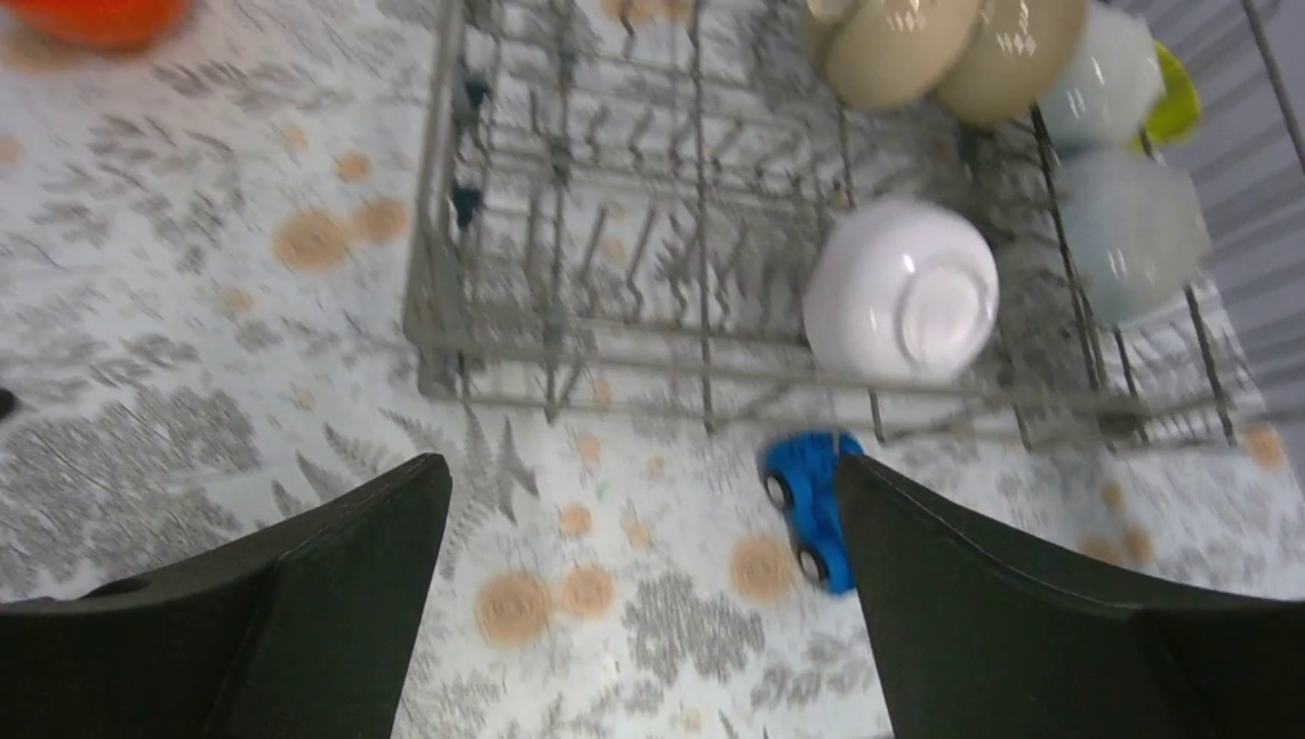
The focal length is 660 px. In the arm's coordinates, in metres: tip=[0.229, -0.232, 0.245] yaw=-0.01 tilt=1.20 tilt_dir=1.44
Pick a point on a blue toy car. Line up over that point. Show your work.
Blue toy car: pixel (799, 462)
Going straight down, the gripper lands at: (526, 533)
Gap right in the image ≈ 0.156 m
Gap up in the image ≈ 0.044 m
Image right, in the arm's axes = (cos(yaw), sin(yaw)) = (cos(-0.01), sin(-0.01)) = (1.000, -0.010)
Image up, in the arm's axes = (-sin(yaw), cos(yaw)) = (0.010, 1.000)
Move = gap right × image right + gap up × image up = 0.156 × (1.000, -0.010) + 0.044 × (0.010, 1.000) = (0.156, 0.042) m
Goal = tip + move = (0.229, -0.232) + (0.156, 0.042) = (0.385, -0.190) m
Distance to move = √(0.156² + 0.042²) = 0.162 m
Already lined up (within 0.02 m)? 0.162 ≥ 0.02, so no
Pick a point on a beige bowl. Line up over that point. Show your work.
Beige bowl: pixel (885, 50)
Going straight down, the gripper lands at: (526, 533)
Gap right in the image ≈ 0.178 m
Gap up in the image ≈ 0.274 m
Image right, in the arm's axes = (cos(yaw), sin(yaw)) = (cos(-0.01), sin(-0.01)) = (1.000, -0.010)
Image up, in the arm's axes = (-sin(yaw), cos(yaw)) = (0.010, 1.000)
Move = gap right × image right + gap up × image up = 0.178 × (1.000, -0.010) + 0.274 × (0.010, 1.000) = (0.181, 0.272) m
Goal = tip + move = (0.229, -0.232) + (0.181, 0.272) = (0.410, 0.040) m
Distance to move = √(0.181² + 0.272²) = 0.327 m
Already lined up (within 0.02 m)? 0.327 ≥ 0.02, so no
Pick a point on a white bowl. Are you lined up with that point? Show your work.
White bowl: pixel (899, 300)
Going straight down, the gripper lands at: (526, 533)
Gap right in the image ≈ 0.163 m
Gap up in the image ≈ 0.109 m
Image right, in the arm's axes = (cos(yaw), sin(yaw)) = (cos(-0.01), sin(-0.01)) = (1.000, -0.010)
Image up, in the arm's axes = (-sin(yaw), cos(yaw)) = (0.010, 1.000)
Move = gap right × image right + gap up × image up = 0.163 × (1.000, -0.010) + 0.109 × (0.010, 1.000) = (0.164, 0.107) m
Goal = tip + move = (0.229, -0.232) + (0.164, 0.107) = (0.393, -0.125) m
Distance to move = √(0.164² + 0.107²) = 0.196 m
Lined up (within 0.02 m)? 0.196 ≥ 0.02, so no
